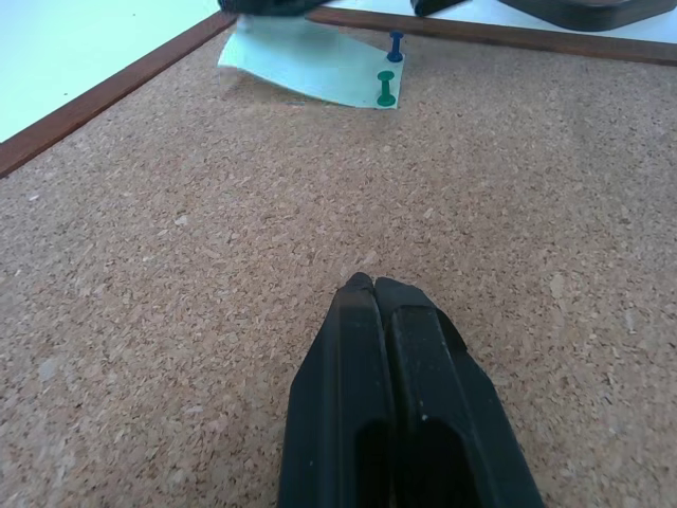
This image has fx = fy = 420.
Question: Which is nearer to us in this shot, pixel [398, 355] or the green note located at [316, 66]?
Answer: pixel [398, 355]

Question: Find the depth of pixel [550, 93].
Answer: 17.5 cm

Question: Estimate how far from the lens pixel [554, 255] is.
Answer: 11.8 cm

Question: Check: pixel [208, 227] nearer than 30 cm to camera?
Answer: yes

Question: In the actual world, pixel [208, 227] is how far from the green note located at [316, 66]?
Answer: 11.2 cm

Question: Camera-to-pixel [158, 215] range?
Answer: 13.8 cm

